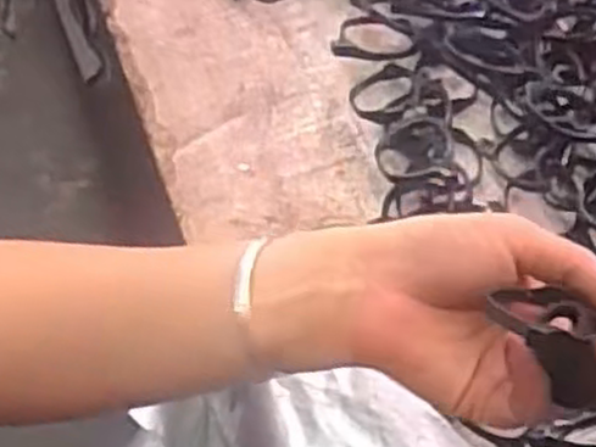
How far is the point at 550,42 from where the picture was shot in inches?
25.62

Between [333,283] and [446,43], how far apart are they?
0.334 meters

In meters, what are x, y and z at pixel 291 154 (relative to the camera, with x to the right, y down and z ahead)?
(-0.004, -0.048, 0.659)

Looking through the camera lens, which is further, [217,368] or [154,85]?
[154,85]

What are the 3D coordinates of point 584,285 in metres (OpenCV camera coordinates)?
(0.122, 0.027, 0.395)

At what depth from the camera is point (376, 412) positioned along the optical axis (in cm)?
49.2

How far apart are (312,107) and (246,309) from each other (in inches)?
11.84

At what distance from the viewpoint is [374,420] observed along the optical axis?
0.490 meters

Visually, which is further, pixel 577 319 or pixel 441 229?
pixel 441 229

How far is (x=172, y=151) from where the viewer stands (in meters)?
0.665

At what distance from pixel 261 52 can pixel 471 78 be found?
16.6cm

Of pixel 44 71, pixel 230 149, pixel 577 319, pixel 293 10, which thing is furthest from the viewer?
pixel 44 71

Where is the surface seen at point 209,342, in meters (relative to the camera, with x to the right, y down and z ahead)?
(-0.039, 0.053, 0.422)

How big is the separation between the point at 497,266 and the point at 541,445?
12.2 centimetres

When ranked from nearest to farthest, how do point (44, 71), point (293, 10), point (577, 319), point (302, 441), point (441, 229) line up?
point (577, 319) → point (441, 229) → point (302, 441) → point (293, 10) → point (44, 71)

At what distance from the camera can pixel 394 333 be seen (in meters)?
0.395

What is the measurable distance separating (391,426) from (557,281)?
0.442ft

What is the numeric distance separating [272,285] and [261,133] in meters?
0.279

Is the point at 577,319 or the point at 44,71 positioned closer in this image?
the point at 577,319

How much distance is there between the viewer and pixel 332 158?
0.652 meters

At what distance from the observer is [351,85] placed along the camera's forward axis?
2.283 feet

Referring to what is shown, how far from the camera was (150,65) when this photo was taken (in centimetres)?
72.7

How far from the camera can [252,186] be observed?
64.1 centimetres
